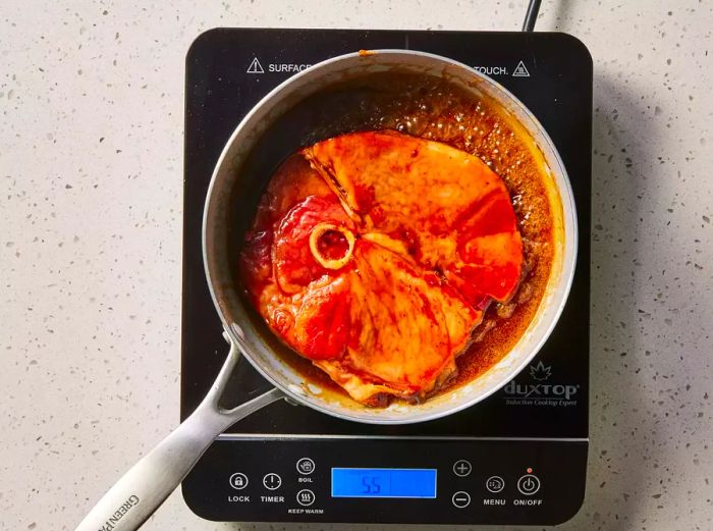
The direct distance between the cooktop control panel seen at (x=391, y=481) and the induction cooktop seen at (x=422, y=457) works out to 28mm.
Relative to the camera, the induction cooktop seen at (x=422, y=457) sits at a depth of 782mm.
Relative to the camera, the ham steak seen at (x=382, y=258) sits at a depth of 742mm.
The straight-line distance between the ham steak seen at (x=382, y=258) and point (x=620, y=442) is 234mm.
